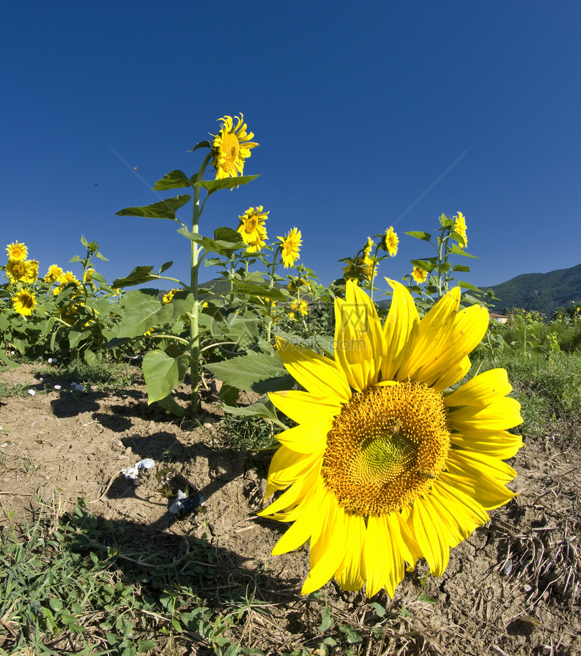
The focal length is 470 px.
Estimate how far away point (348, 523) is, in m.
0.35
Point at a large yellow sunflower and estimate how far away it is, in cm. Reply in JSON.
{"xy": [390, 441], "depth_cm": 35.3}
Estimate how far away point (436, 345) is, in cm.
33.7
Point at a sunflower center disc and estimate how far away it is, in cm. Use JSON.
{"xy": [386, 448], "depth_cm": 35.2}
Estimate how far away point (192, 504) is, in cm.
48.5
